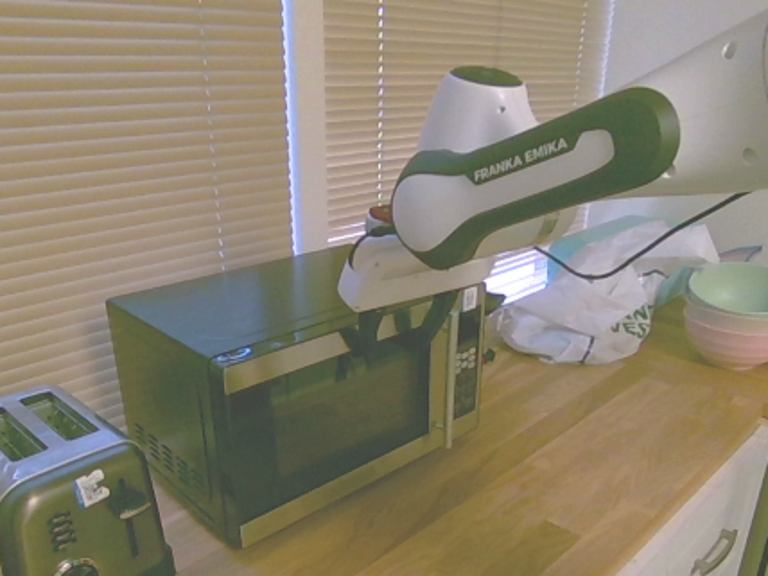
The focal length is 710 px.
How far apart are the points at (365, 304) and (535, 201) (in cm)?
28.5
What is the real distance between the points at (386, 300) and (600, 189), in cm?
33.3
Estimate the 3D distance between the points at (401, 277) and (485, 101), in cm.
20.3
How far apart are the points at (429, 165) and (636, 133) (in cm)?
17.2
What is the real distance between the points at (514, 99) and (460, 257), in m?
0.16
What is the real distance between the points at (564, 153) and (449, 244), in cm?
12.3
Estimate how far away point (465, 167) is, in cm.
54.5
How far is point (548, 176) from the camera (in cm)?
49.7
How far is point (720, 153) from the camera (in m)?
0.44
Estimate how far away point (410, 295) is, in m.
0.79
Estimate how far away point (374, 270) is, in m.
0.73
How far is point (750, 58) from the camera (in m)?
0.42
